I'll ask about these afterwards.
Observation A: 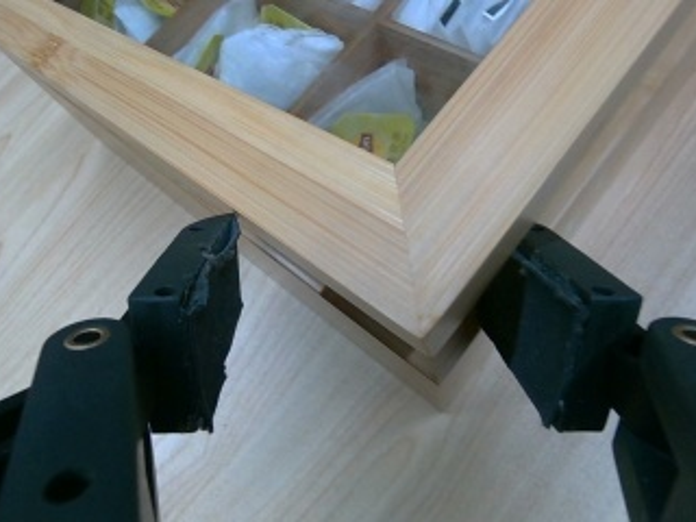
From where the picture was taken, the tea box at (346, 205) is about 9.1 cm away.
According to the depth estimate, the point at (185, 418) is 8.1 cm from the camera.
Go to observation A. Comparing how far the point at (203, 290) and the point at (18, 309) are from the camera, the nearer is the point at (203, 290).
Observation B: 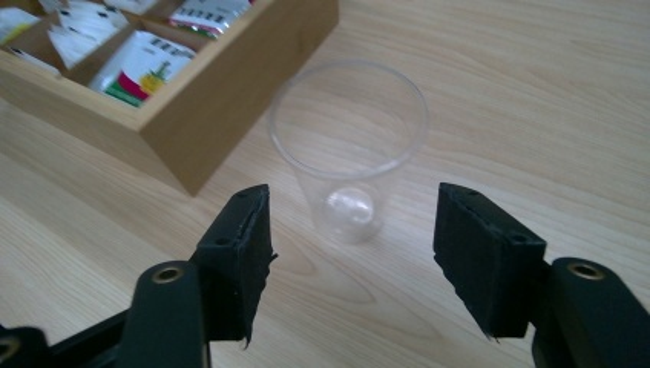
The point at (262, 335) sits 19.0 cm from the camera.
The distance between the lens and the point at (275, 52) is 26.0 cm.
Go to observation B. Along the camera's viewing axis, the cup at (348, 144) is 25.6 cm out.
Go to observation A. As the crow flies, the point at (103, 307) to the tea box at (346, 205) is 17.4 cm.
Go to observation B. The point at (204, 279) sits 7.0 cm from the camera.
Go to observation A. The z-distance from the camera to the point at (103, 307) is 21.7 cm.
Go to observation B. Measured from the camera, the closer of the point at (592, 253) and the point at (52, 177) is the point at (592, 253).
